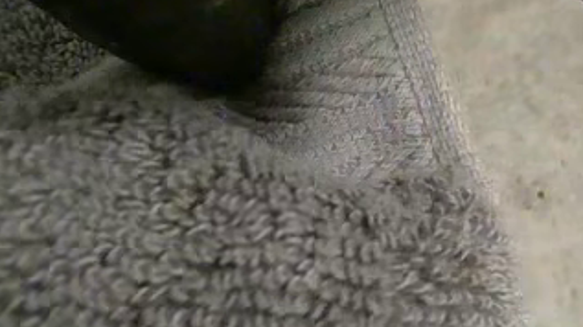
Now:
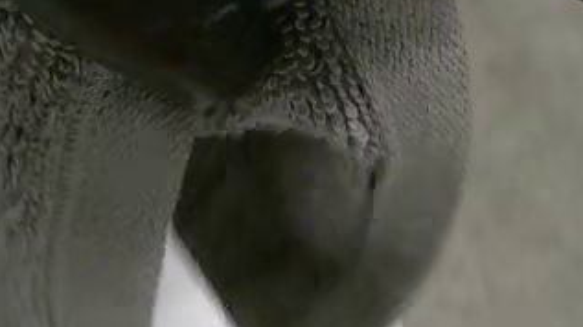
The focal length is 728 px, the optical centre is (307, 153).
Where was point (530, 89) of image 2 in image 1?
out of view
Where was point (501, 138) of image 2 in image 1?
out of view
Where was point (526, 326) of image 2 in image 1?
out of view
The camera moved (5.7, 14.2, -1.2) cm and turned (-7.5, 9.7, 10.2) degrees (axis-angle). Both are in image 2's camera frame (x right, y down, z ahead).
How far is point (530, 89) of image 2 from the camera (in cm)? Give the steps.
Same point in image 1: out of view, so can't triangulate
Estimated depth ≈ 56.8 cm
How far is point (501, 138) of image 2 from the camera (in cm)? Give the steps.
Same point in image 1: out of view, so can't triangulate
Estimated depth ≈ 57.9 cm
